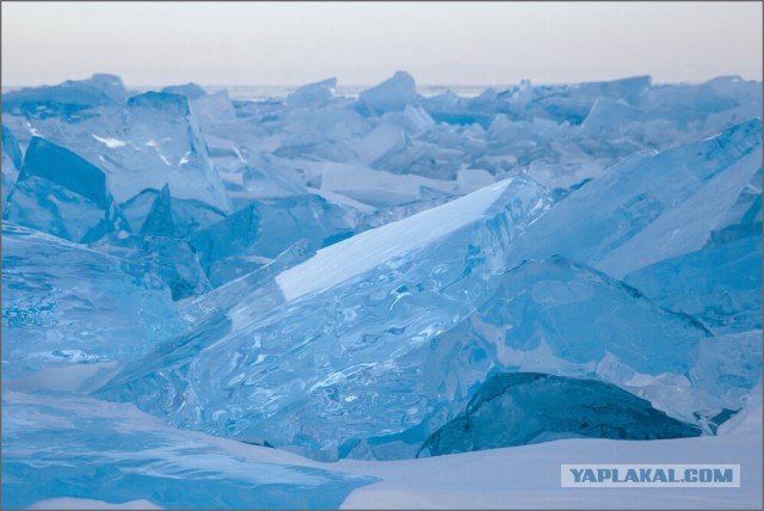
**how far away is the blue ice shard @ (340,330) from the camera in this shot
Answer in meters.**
3.49

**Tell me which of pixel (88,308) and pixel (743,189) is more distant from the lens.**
pixel (743,189)

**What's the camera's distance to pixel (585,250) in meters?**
4.70

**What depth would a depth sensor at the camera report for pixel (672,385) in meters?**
3.68

